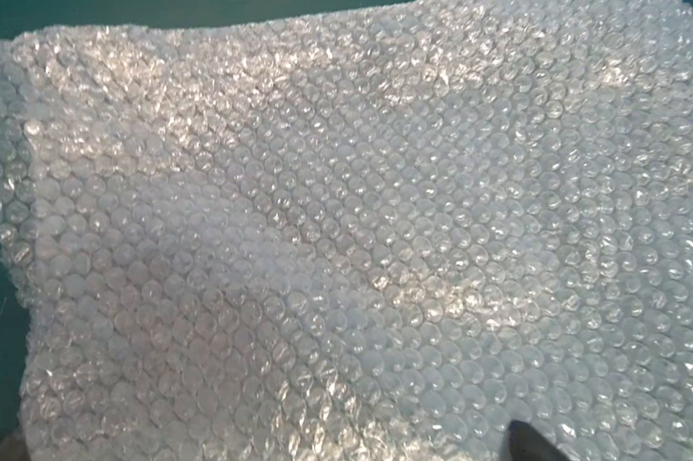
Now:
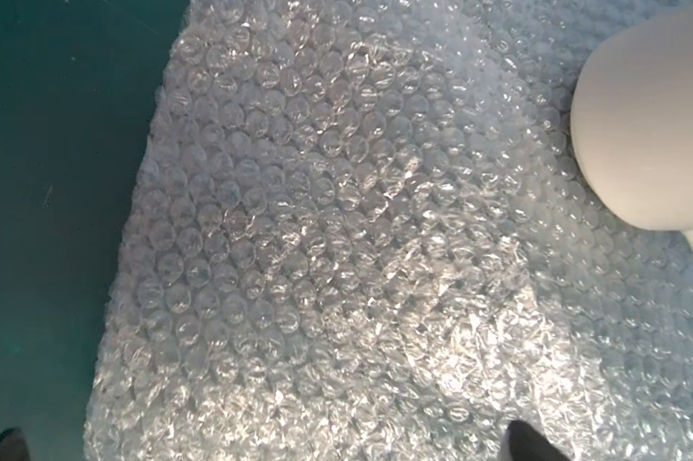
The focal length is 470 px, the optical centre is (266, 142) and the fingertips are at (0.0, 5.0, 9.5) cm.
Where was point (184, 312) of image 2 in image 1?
out of view
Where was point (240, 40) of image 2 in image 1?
[74, 357]
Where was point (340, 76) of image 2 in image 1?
[172, 341]
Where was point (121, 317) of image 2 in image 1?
out of view
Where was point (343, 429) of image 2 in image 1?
out of view
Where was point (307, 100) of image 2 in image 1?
[151, 376]
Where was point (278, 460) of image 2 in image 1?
out of view
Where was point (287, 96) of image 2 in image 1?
[132, 382]
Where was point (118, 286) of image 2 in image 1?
out of view
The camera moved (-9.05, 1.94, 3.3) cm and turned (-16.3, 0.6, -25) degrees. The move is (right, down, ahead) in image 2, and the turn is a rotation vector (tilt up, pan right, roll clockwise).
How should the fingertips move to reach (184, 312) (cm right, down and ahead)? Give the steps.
Same point in image 1: out of view, so can't triangulate
Depth by eye ≈ 15.3 cm
Right of the camera ≈ -2.7 cm
Down from the camera ≈ 5.2 cm
Offset = (right, down, depth) − fingertips = (-2.7, 5.2, 15.3) − (0.0, 5.0, 9.5) = (-2.7, 0.2, 5.8) cm
If I closed now, would that point be between the fingertips? no
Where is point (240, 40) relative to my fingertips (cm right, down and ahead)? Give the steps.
Same point in image 1: (74, 357)
Lens distortion: small
With the camera's turn undone = (74, 357) rotated by (16.3, -0.6, 25) degrees = (38, 121)
Disparity in x = 38 − 240 = -202 px
Pixels from centre = 38 − 266 = -228 px
Depth = (focal length × move right − pixels from centre × move ahead) / disparity = (470 × (-9.05) − (-228) × 3.3) / (-202) = (-4253.5 − (-752.4)) / (-202) = -3501.1 / (-202) = 17.3 cm
Right of the camera ≈ -1.0 cm
Down from the camera ≈ -3.5 cm
Offset = (right, down, depth) − fingertips = (-1.0, -3.5, 17.3) − (0.0, 5.0, 9.5) = (-1.0, -8.5, 7.8) cm
If I closed now, would that point be between the fingertips? no
